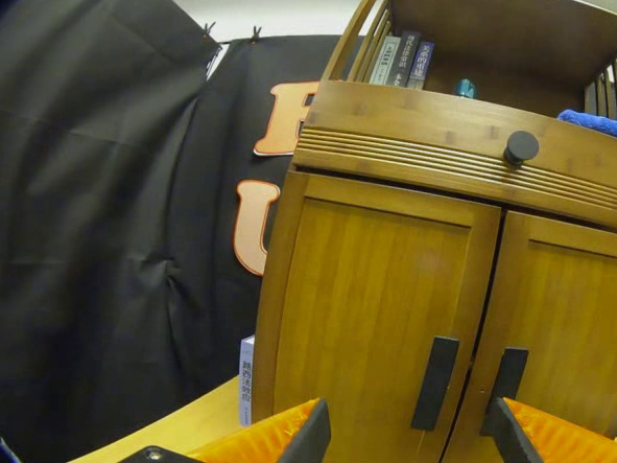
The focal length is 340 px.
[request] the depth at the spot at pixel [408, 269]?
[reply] 36.9 centimeters
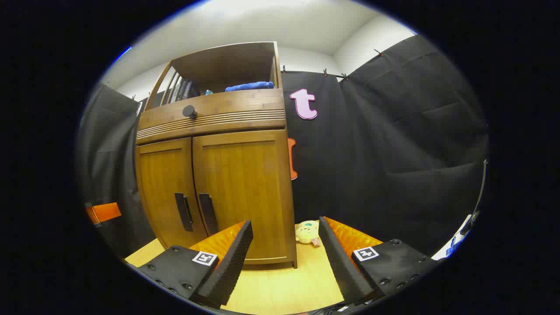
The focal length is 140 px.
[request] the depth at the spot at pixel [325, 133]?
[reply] 118.8 centimeters
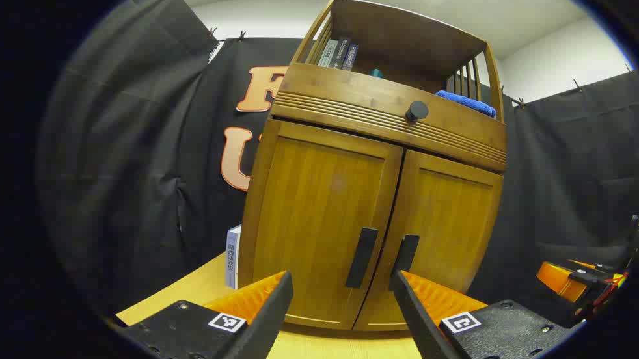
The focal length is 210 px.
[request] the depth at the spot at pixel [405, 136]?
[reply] 36.0 centimeters
